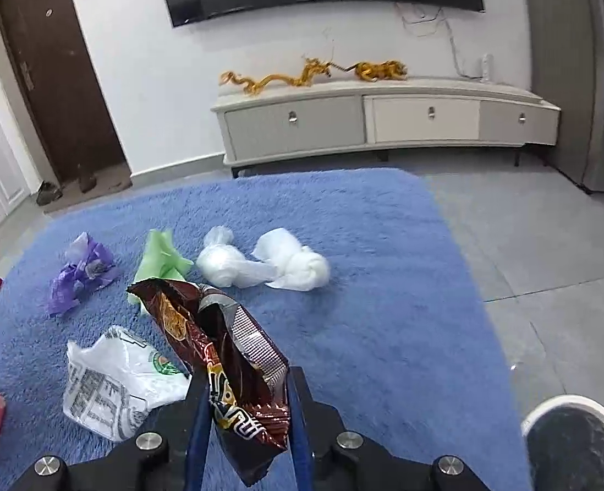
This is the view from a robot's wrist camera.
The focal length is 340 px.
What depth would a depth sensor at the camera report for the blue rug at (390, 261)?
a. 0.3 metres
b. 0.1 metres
a. 0.3 metres
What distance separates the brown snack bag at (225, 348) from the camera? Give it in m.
0.1 metres
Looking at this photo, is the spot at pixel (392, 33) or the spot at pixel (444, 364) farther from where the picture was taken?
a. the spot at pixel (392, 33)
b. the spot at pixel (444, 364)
a. the spot at pixel (392, 33)
